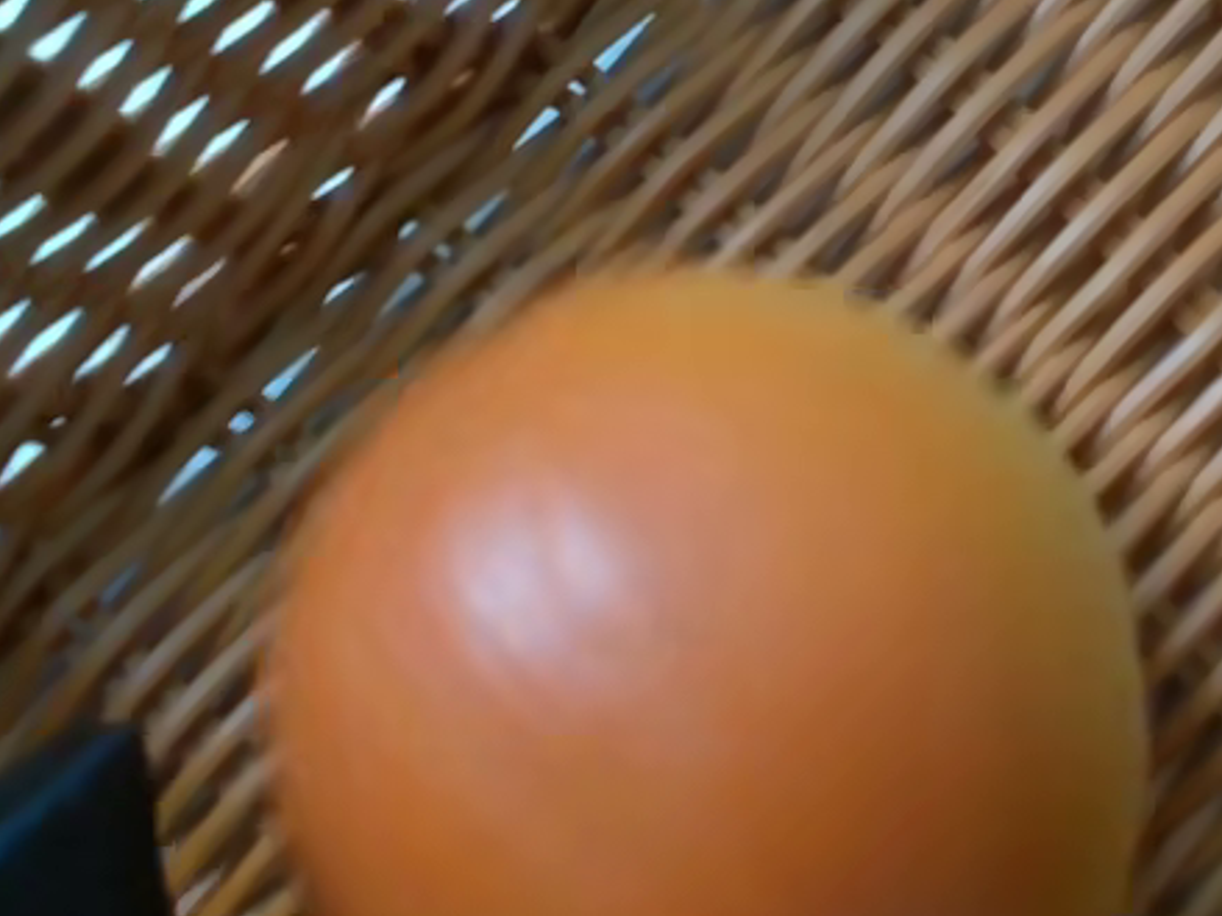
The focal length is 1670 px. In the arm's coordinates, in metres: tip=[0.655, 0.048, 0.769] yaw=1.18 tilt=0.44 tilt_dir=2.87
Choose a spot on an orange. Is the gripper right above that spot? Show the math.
Orange: at (697, 641)
Going straight down, the gripper lands at: (814, 776)
Offset right in the picture ≈ -0.008 m
Offset up in the picture ≈ 0.011 m
Picture right, in the arm's axes = (cos(yaw), sin(yaw)) = (cos(1.18), sin(1.18)) = (0.381, 0.925)
Picture up, in the arm's axes = (-sin(yaw), cos(yaw)) = (-0.925, 0.381)
Move = offset right × picture right + offset up × picture up = -0.008 × (0.381, 0.925) + 0.011 × (-0.925, 0.381) = (-0.013, -0.003) m
Goal = tip + move = (0.655, 0.048) + (-0.013, -0.003) = (0.642, 0.045) m
Length of the move = √((-0.013)² + (-0.003)²) = 0.013 m
Lined up (within 0.02 m)? 0.013 < 0.02, so yes
